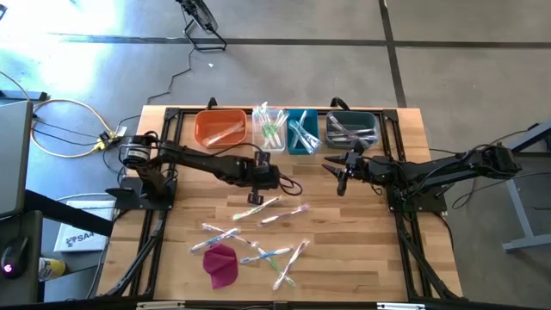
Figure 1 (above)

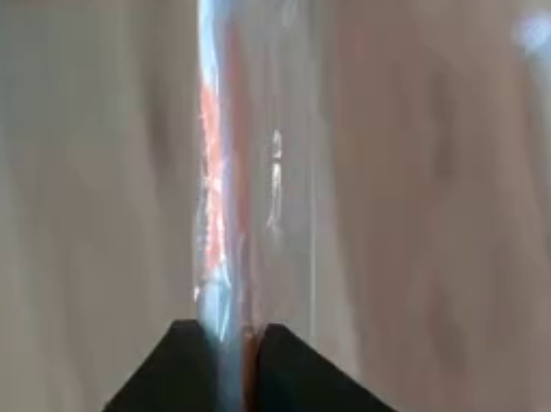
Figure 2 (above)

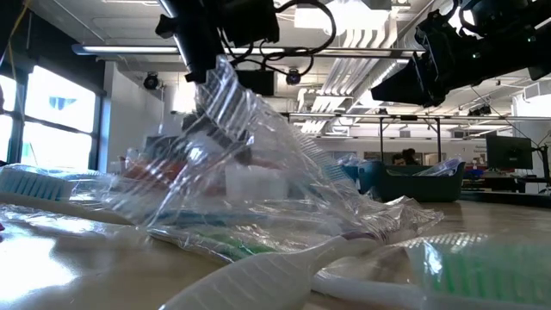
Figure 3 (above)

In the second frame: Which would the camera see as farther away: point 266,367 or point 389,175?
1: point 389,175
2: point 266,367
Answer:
1
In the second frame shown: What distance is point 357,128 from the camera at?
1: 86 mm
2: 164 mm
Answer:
2
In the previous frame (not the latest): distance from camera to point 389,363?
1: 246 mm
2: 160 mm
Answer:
2
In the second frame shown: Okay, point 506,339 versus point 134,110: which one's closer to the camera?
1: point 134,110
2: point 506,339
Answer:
2
